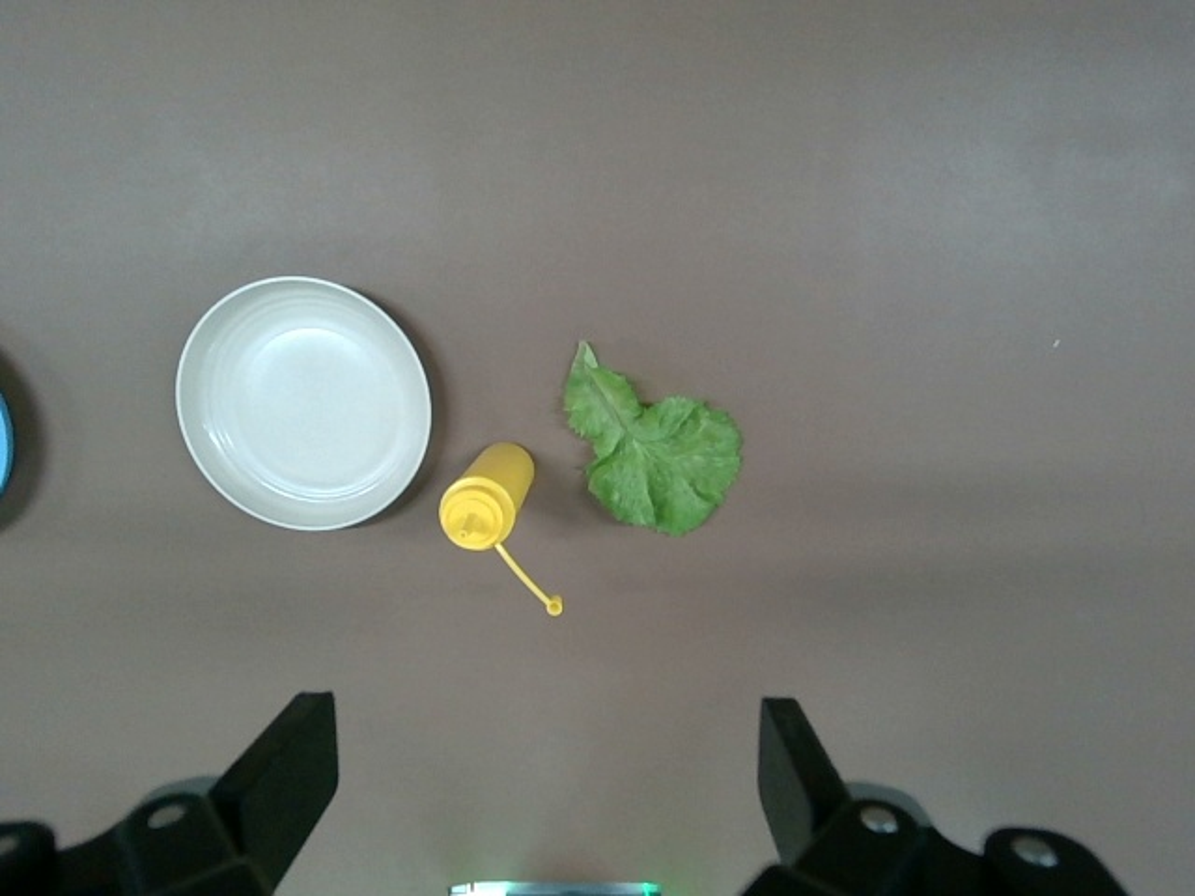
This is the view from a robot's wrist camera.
Query: The ruffled green lettuce leaf doesn't move. Which way, right or left, does the beige plate at (301,402) need to travel in the image to reach it?
1: left 2: right
Result: 2
Query: Would the robot find the beige plate at (301,402) narrow enough for its fingers, which open to 10 in?
1: Yes 2: No
Result: 1
Query: Which side is the yellow squeeze bottle on compared to the beige plate at (301,402) in the image, right or left?
1: left 2: right
Result: 2
